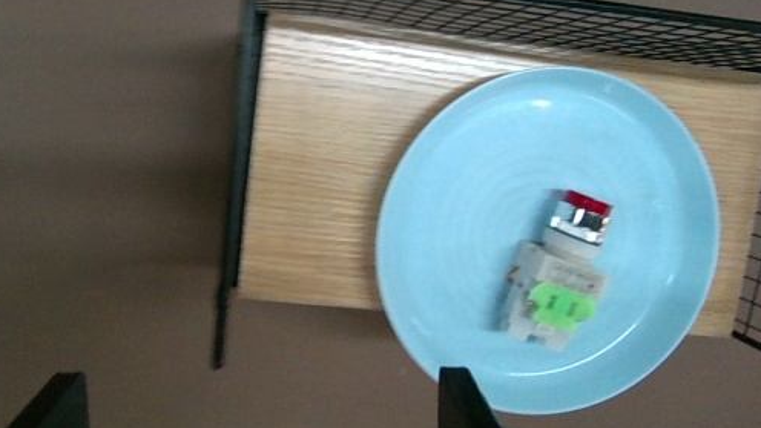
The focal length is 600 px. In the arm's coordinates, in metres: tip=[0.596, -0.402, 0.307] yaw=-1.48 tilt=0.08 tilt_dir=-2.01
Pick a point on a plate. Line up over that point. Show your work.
Plate: pixel (467, 246)
Where the gripper would land: (264, 240)
Gap right in the image ≈ 0.109 m
Gap up in the image ≈ -0.007 m
Image right, in the arm's axes = (cos(yaw), sin(yaw)) = (cos(-1.48), sin(-1.48)) = (0.091, -0.996)
Image up, in the arm's axes = (-sin(yaw), cos(yaw)) = (0.996, 0.091)
Move = gap right × image right + gap up × image up = 0.109 × (0.091, -0.996) + (-0.007) × (0.996, 0.091) = (0.003, -0.109) m
New position = tip + move = (0.596, -0.402) + (0.003, -0.109) = (0.599, -0.511) m
Length of the move = √(0.003² + (-0.109)²) = 0.109 m
Already lined up (within 0.02 m)? 0.109 ≥ 0.02, so no
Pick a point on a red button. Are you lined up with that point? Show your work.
Red button: pixel (560, 283)
Where the gripper would land: (264, 240)
Gap right in the image ≈ 0.153 m
Gap up in the image ≈ -0.024 m
Image right, in the arm's axes = (cos(yaw), sin(yaw)) = (cos(-1.48), sin(-1.48)) = (0.091, -0.996)
Image up, in the arm's axes = (-sin(yaw), cos(yaw)) = (0.996, 0.091)
Move = gap right × image right + gap up × image up = 0.153 × (0.091, -0.996) + (-0.024) × (0.996, 0.091) = (-0.010, -0.155) m
New position = tip + move = (0.596, -0.402) + (-0.010, -0.155) = (0.586, -0.557) m
Length of the move = √((-0.010)² + (-0.155)²) = 0.155 m
Lined up (within 0.02 m)? 0.155 ≥ 0.02, so no
